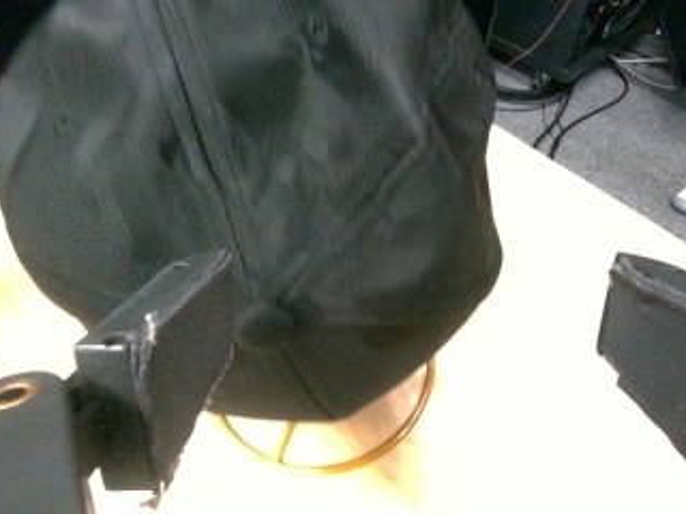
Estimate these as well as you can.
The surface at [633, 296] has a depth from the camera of 0.079 m.
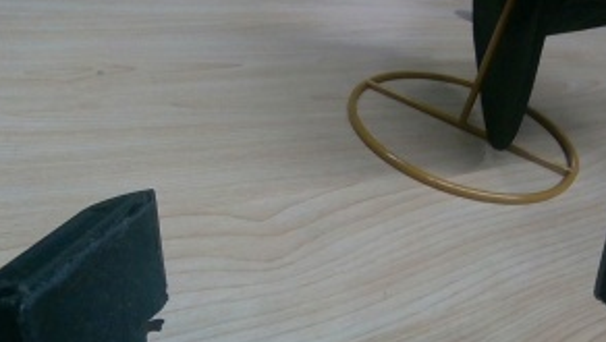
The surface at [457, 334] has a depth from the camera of 0.175 m.
